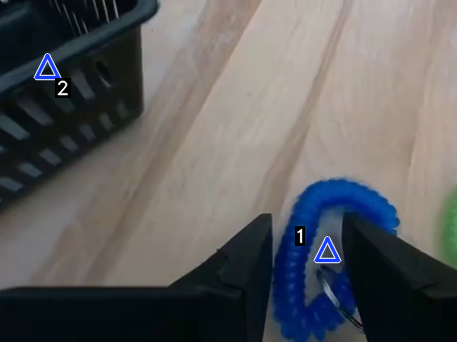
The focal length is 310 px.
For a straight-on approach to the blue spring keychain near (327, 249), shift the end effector 0.3 inches right and 0.3 inches down.
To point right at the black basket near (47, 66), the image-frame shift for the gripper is up.
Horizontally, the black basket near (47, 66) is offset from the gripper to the left.
